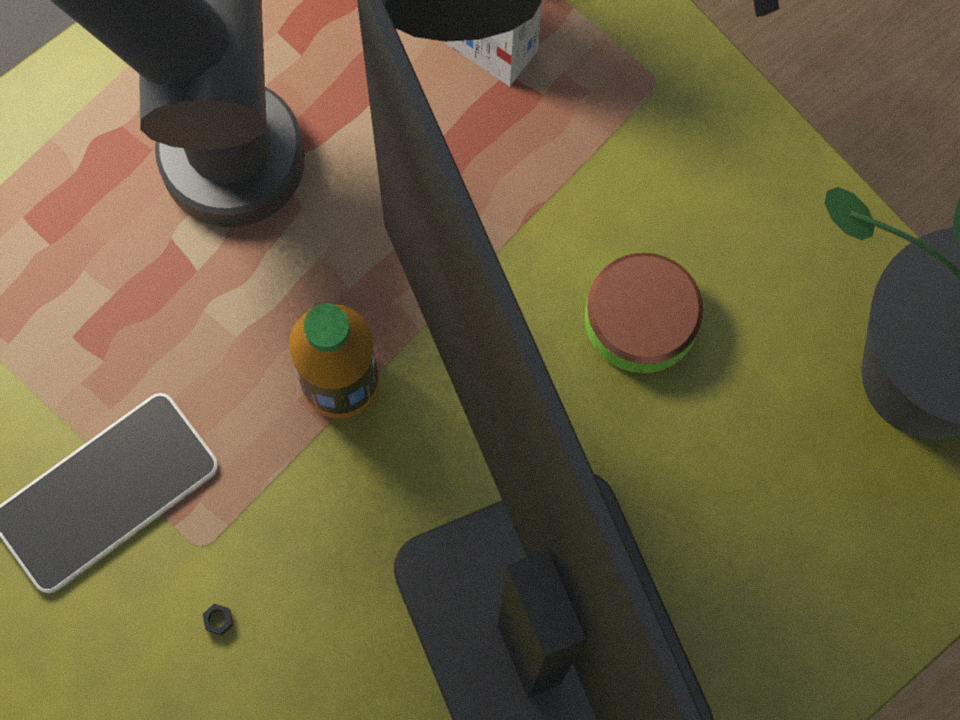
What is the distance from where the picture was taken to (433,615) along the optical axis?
128.3cm

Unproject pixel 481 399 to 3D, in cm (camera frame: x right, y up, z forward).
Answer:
(0.1, -2.3, 106.7)

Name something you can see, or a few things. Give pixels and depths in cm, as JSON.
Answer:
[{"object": "nut", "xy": [209, 614], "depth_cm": 128.3}, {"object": "can", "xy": [643, 312], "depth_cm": 131.9}]

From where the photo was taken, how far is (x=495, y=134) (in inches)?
54.79

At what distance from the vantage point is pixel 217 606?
1283mm

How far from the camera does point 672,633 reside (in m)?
1.281

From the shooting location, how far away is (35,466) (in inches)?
51.94

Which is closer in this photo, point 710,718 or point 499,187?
point 710,718

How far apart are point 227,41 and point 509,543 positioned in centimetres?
40.4

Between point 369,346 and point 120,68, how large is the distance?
34.1 cm

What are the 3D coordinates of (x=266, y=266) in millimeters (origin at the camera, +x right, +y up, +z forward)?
(-161, 70, 1361)

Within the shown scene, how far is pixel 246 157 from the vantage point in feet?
4.293

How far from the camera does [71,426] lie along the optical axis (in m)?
1.327

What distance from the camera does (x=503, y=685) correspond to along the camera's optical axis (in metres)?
1.270

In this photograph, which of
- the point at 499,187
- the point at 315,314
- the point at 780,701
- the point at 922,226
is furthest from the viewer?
the point at 922,226

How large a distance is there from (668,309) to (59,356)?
45.1cm

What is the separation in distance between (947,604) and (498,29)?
1.897 feet

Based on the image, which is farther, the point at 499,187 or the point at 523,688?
the point at 499,187
